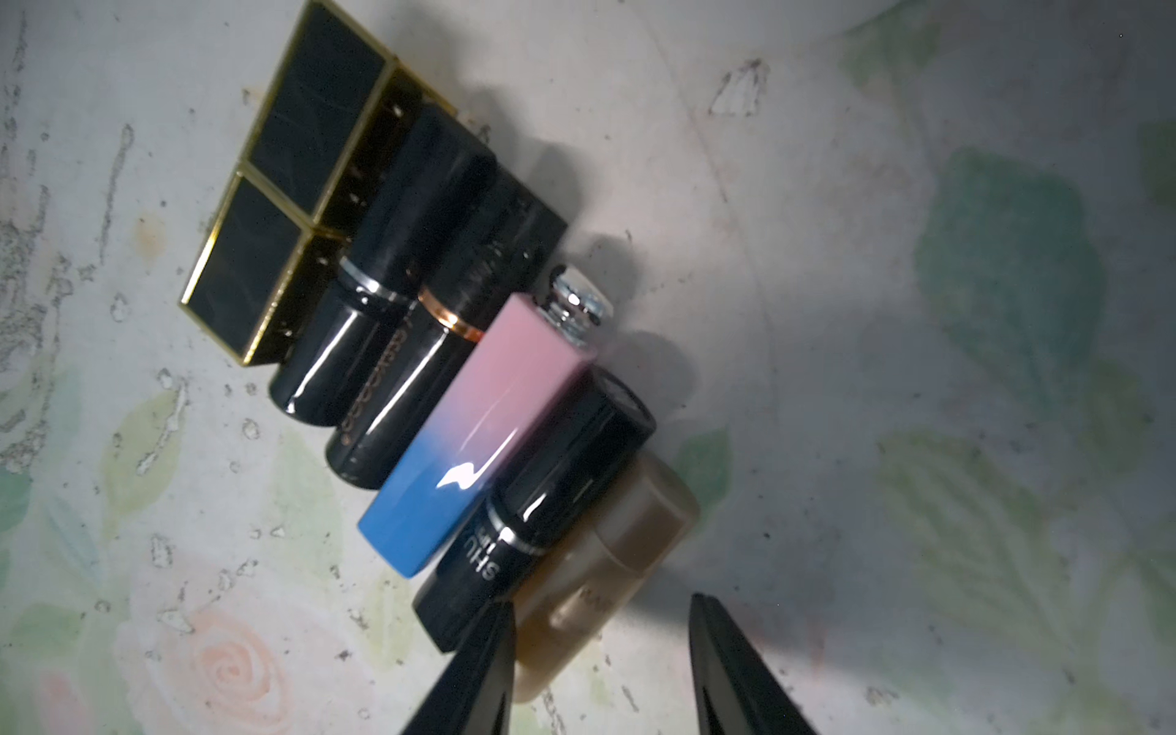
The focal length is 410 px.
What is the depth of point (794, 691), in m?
0.11
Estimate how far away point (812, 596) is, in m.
0.10
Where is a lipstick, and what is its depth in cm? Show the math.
Position in the image: (561, 470)
Edge pixels: (492, 483), (558, 539)
Apparent size = sqrt((558 - 492)^2 + (539 - 483)^2) = 87 px
Real size ≈ 1.9 cm
Depth = focal length * real size / apparent size = 410 * 1.9 / 87 = 9.0 cm
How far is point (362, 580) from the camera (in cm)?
12.7
